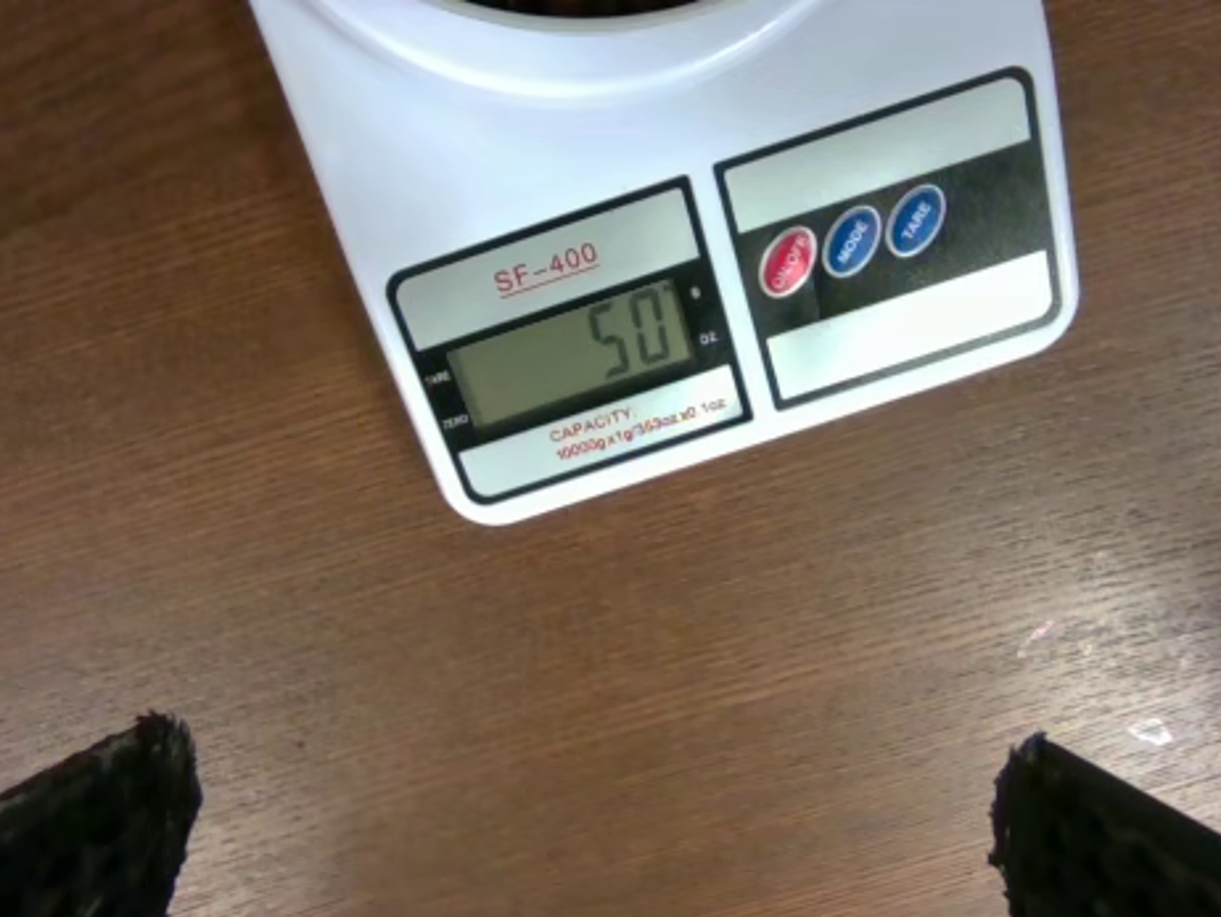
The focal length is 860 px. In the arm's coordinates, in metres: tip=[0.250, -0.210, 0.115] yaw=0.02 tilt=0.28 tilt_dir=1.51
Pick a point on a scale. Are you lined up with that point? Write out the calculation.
Scale: at (701, 210)
Going straight down, the gripper lands at: (597, 522)
Gap right in the image ≈ 0.021 m
Gap up in the image ≈ 0.074 m
Image right, in the arm's axes = (cos(yaw), sin(yaw)) = (cos(0.02), sin(0.02)) = (1.000, 0.020)
Image up, in the arm's axes = (-sin(yaw), cos(yaw)) = (-0.020, 1.000)
Move = gap right · image right + gap up · image up = 0.021 · (1.000, 0.020) + 0.074 · (-0.020, 1.000) = (0.020, 0.074) m
New position = tip + move = (0.250, -0.210) + (0.020, 0.074) = (0.270, -0.136) m
Distance to move = √(0.020² + 0.074²) = 0.077 m
Lined up (within 0.02 m)? 0.077 ≥ 0.02, so no
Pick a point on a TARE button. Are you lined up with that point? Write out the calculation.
TARE button: at (854, 236)
Going straight down, the gripper lands at: (597, 522)
Gap right in the image ≈ 0.055 m
Gap up in the image ≈ 0.069 m
Image right, in the arm's axes = (cos(yaw), sin(yaw)) = (cos(0.02), sin(0.02)) = (1.000, 0.020)
Image up, in the arm's axes = (-sin(yaw), cos(yaw)) = (-0.020, 1.000)
Move = gap right · image right + gap up · image up = 0.055 · (1.000, 0.020) + 0.069 · (-0.020, 1.000) = (0.054, 0.070) m
New position = tip + move = (0.250, -0.210) + (0.054, 0.070) = (0.304, -0.140) m
Distance to move = √(0.054² + 0.070²) = 0.088 m
Lined up (within 0.02 m)? 0.088 ≥ 0.02, so no
